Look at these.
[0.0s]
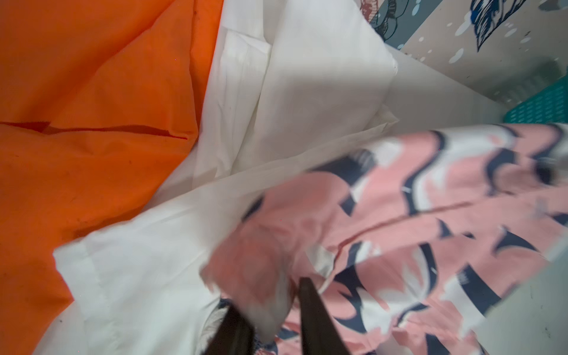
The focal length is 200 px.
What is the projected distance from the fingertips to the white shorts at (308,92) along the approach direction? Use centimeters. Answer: Approximately 19.2 cm.
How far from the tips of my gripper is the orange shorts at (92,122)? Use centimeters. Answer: It measures 20.0 cm.
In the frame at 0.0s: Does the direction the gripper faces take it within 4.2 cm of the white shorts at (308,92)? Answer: no
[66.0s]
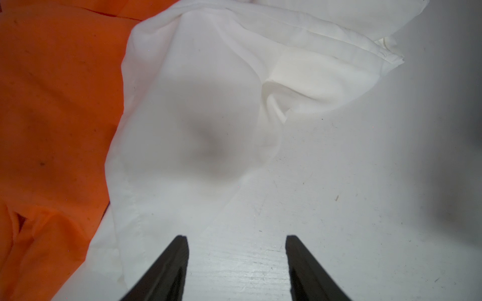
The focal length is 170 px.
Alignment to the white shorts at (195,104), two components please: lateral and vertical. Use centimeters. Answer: You'd go 3.9 cm left and 5.2 cm up.
